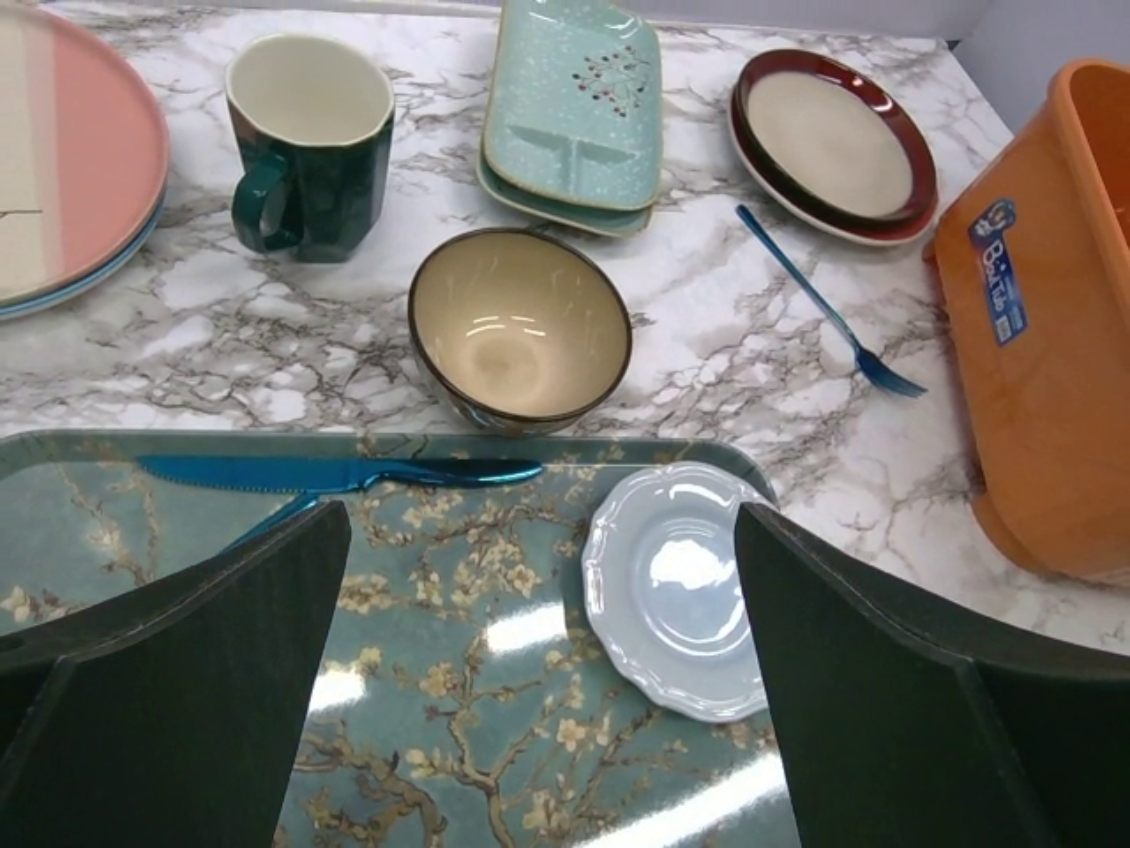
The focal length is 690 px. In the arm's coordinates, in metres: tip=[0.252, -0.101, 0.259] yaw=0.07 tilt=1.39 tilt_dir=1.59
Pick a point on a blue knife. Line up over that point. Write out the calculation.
Blue knife: pixel (279, 476)
Where the gripper would land: (430, 687)
Gap right in the image ≈ -0.092 m
Gap up in the image ≈ 0.103 m
Image right, in the arm's axes = (cos(yaw), sin(yaw)) = (cos(0.07), sin(0.07)) = (0.998, 0.070)
Image up, in the arm's axes = (-sin(yaw), cos(yaw)) = (-0.070, 0.998)
Move = gap right × image right + gap up × image up = -0.092 × (0.998, 0.070) + 0.103 × (-0.070, 0.998) = (-0.099, 0.096) m
Goal = tip + move = (0.252, -0.101) + (-0.099, 0.096) = (0.153, -0.005) m
Length of the move = √((-0.099)² + 0.096²) = 0.138 m
Lined up before moving (within 0.02 m)? 0.138 ≥ 0.02, so no
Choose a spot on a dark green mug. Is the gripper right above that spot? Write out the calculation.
Dark green mug: pixel (311, 106)
Where the gripper would land: (430, 687)
Gap right in the image ≈ -0.100 m
Gap up in the image ≈ 0.268 m
Image right, in the arm's axes = (cos(yaw), sin(yaw)) = (cos(0.07), sin(0.07)) = (0.998, 0.070)
Image up, in the arm's axes = (-sin(yaw), cos(yaw)) = (-0.070, 0.998)
Move = gap right × image right + gap up × image up = -0.100 × (0.998, 0.070) + 0.268 × (-0.070, 0.998) = (-0.119, 0.260) m
Goal = tip + move = (0.252, -0.101) + (-0.119, 0.260) = (0.133, 0.159) m
Length of the move = √((-0.119)² + 0.260²) = 0.286 m
Lined up (within 0.02 m)? 0.286 ≥ 0.02, so no
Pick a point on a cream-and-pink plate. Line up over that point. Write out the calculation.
Cream-and-pink plate: pixel (83, 133)
Where the gripper would land: (430, 687)
Gap right in the image ≈ -0.236 m
Gap up in the image ≈ 0.294 m
Image right, in the arm's axes = (cos(yaw), sin(yaw)) = (cos(0.07), sin(0.07)) = (0.998, 0.070)
Image up, in the arm's axes = (-sin(yaw), cos(yaw)) = (-0.070, 0.998)
Move = gap right × image right + gap up × image up = -0.236 × (0.998, 0.070) + 0.294 × (-0.070, 0.998) = (-0.256, 0.277) m
Goal = tip + move = (0.252, -0.101) + (-0.256, 0.277) = (-0.004, 0.176) m
Length of the move = √((-0.256)² + 0.277²) = 0.377 m
Lined up before moving (within 0.02 m)? 0.377 ≥ 0.02, so no
